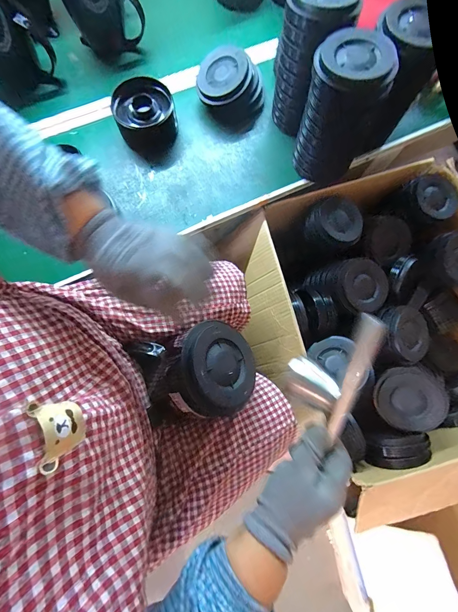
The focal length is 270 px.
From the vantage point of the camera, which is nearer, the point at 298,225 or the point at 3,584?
the point at 3,584

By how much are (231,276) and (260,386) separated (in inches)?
7.58

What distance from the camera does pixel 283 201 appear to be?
60.8 cm

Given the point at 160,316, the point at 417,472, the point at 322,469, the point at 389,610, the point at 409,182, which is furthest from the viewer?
the point at 389,610

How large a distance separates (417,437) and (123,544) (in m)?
0.538

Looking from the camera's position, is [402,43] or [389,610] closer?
[402,43]

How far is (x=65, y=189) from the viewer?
0.788ft

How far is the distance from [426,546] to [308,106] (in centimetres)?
125.6

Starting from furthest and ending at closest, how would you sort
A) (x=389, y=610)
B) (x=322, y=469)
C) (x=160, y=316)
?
1. (x=389, y=610)
2. (x=160, y=316)
3. (x=322, y=469)

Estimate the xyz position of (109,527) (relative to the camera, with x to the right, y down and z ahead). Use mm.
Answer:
(-94, 175, 216)

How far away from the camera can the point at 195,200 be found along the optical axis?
571 millimetres

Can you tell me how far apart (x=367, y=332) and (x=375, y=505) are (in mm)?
451

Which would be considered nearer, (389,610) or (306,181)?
(306,181)

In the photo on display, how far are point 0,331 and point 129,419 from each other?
13.6cm

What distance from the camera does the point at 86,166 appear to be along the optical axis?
251mm

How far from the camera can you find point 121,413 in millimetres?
264

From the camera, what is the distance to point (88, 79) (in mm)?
646

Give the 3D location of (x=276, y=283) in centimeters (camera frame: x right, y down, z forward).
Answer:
(10.1, -4.7, 57.5)

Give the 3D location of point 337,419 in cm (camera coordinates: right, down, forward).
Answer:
(12.0, 12.5, 30.1)

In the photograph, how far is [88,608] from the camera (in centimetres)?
17.7

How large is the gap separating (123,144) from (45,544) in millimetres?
648

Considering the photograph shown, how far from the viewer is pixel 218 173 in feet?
1.932

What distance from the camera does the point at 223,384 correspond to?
0.356 m
